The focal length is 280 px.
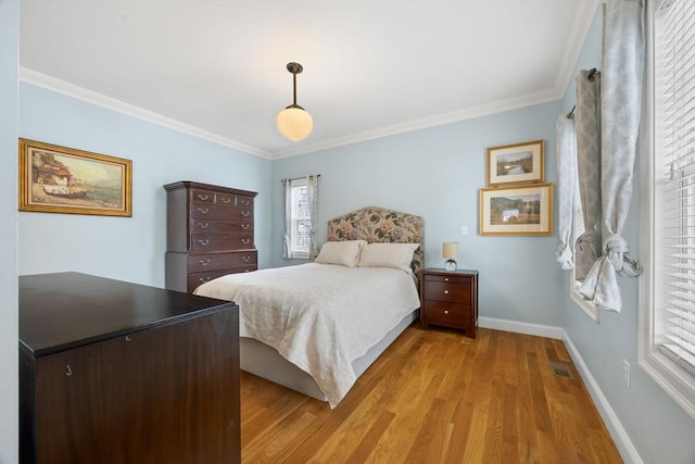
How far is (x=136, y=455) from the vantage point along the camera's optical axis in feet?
2.15

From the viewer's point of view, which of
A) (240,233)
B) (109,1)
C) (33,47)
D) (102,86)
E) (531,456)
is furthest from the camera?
(240,233)

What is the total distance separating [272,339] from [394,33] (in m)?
2.40

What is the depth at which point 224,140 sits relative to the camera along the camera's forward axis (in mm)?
4227

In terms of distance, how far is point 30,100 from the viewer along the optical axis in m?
2.54

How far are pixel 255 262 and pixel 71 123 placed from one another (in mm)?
2454

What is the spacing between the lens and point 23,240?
248cm

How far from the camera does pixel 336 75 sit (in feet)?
8.60

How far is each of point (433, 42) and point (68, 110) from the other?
11.5 feet

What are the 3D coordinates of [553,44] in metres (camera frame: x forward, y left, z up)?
(2.21, -1.63, 1.49)

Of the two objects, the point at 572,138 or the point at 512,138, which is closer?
the point at 572,138

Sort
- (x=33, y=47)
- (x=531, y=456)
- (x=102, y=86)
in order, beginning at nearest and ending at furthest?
(x=531, y=456) < (x=33, y=47) < (x=102, y=86)

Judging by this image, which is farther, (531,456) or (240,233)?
(240,233)

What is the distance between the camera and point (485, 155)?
322 centimetres

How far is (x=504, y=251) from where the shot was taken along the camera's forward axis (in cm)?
312

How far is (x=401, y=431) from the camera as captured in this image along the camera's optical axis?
61.9 inches

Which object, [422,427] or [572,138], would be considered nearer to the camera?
[422,427]

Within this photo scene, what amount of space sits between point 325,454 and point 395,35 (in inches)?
108

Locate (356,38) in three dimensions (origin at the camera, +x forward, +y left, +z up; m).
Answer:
(2.13, -0.07, 1.48)

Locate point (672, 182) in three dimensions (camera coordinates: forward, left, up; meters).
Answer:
(1.10, -1.28, 0.20)

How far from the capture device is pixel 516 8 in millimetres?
1851

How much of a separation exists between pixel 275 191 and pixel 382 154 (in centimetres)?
214

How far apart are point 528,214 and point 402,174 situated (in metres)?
1.55
